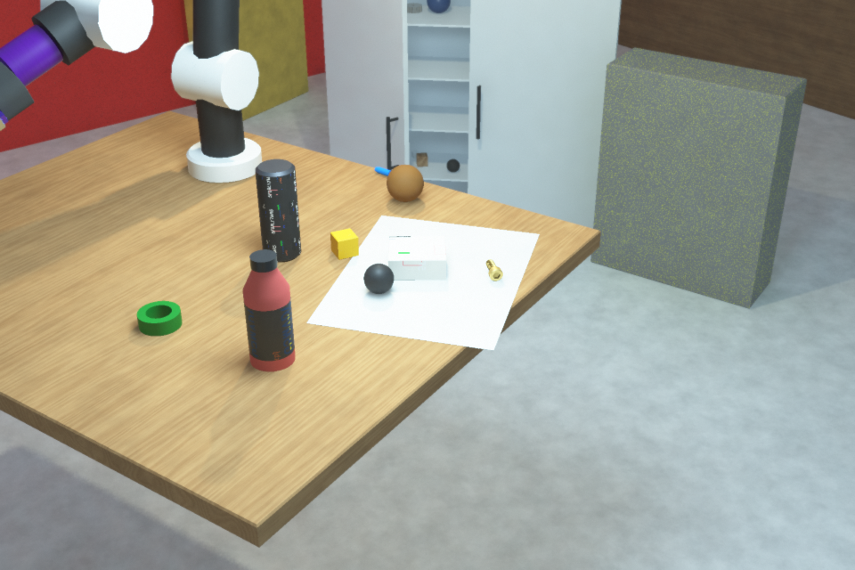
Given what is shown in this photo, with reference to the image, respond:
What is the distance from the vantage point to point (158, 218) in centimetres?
156.5

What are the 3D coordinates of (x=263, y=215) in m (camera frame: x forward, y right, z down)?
(1.413, -0.220, -0.094)

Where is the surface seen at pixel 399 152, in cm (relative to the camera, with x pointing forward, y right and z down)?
(275.5, -7.3, -34.6)

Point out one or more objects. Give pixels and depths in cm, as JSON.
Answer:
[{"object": "bolt", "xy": [493, 271], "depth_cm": 138.7}, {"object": "cube", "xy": [345, 244], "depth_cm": 144.1}]

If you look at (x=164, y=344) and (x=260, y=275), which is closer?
(x=260, y=275)

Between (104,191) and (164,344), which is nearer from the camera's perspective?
(164,344)

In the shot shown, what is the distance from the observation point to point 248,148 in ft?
5.594

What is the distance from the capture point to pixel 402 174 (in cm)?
157.5

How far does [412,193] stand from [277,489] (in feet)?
2.127

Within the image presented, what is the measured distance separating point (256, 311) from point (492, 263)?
1.195 ft

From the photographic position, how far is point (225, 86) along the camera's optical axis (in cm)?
159.2

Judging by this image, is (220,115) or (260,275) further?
(220,115)

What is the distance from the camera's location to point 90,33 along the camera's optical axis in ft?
4.149

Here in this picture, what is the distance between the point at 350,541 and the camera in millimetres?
2023

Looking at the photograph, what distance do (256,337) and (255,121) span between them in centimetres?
284.1

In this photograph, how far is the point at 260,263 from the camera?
1.160m

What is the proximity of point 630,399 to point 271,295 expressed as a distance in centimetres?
141.7

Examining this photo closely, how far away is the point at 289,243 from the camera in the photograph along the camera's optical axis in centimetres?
143.1
